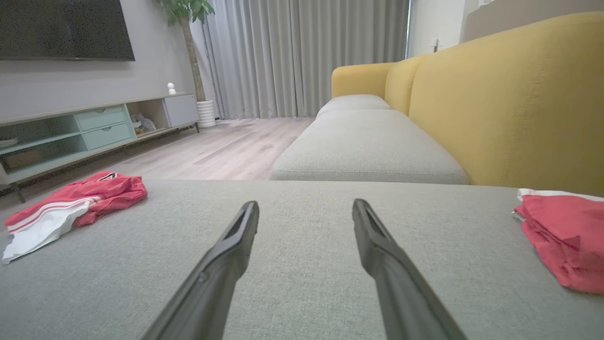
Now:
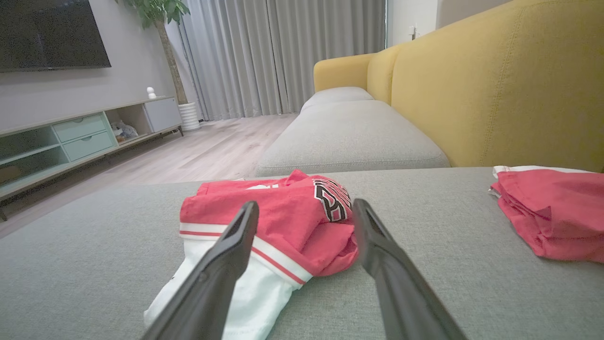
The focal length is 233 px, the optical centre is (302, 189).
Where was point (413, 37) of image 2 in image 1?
[435, 49]
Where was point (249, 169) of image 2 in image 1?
[262, 170]
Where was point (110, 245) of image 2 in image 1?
[128, 238]
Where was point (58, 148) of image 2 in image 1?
[79, 136]
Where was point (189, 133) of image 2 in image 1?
[205, 130]
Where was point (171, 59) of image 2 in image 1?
[193, 56]
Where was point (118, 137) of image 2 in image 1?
[136, 129]
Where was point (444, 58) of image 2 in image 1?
[469, 73]
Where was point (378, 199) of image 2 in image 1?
[398, 213]
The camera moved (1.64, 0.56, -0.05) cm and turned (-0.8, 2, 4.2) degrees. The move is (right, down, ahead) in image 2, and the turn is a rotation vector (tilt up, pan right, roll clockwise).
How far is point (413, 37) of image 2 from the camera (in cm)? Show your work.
Same point in image 1: (435, 49)
Lens distortion: small
With the camera's turn undone = (435, 49) rotated by (0.8, -2, -4.2) degrees = (415, 38)
Disparity in x = 415 − 413 = 2 px, too small to triangulate
Estimated depth ≈ 190.5 cm
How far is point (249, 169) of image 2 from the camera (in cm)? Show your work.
Same point in image 1: (262, 170)
Lens distortion: small
With the camera's turn undone = (262, 170) rotated by (0.8, -2, -4.2) degrees = (252, 170)
Disparity in x = 252 − 249 = 3 px, too small to triangulate
Estimated depth ≈ 160.4 cm
